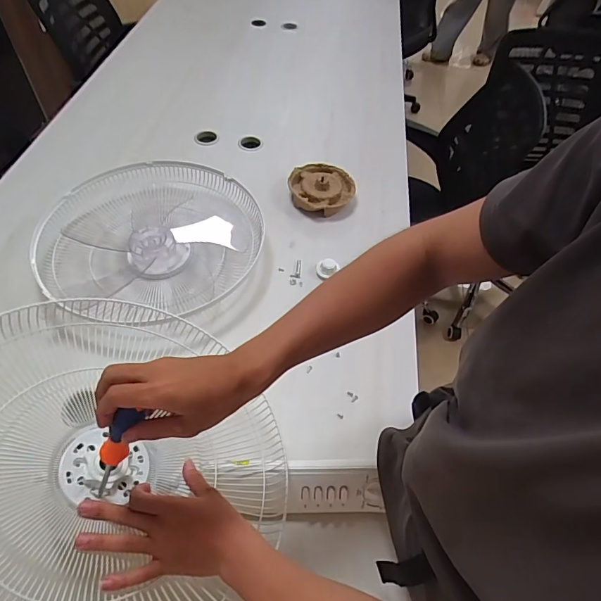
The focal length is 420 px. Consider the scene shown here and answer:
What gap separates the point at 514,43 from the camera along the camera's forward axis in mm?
1142

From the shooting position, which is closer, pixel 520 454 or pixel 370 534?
pixel 520 454

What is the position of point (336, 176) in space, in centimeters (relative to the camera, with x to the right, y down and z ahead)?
(8.6, -29.9, 102.5)

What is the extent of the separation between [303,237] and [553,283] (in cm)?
69.3

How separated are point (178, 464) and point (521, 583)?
451 mm

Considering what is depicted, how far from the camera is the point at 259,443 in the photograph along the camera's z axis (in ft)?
2.025

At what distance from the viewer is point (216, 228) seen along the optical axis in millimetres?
859

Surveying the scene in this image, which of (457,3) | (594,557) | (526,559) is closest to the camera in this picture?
(594,557)

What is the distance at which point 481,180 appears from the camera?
1411 mm

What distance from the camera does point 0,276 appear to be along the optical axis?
86.6cm

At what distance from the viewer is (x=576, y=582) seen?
22.9 centimetres

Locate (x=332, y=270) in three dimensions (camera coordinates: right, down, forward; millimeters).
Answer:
(66, -62, 877)

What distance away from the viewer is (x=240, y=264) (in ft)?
2.906

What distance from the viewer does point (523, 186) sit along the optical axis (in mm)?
351

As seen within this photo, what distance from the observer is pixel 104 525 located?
471mm

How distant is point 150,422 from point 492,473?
0.300 m

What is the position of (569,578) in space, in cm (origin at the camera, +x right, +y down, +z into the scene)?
(14.8, 15.3, 23.3)

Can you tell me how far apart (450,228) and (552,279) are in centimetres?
12.5

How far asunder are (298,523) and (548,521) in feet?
1.456

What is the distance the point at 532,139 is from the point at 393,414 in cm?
109.6

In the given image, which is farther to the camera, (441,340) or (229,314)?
(441,340)

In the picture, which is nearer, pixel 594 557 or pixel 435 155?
pixel 594 557

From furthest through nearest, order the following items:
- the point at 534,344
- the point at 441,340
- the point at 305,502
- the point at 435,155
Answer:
the point at 441,340
the point at 435,155
the point at 305,502
the point at 534,344
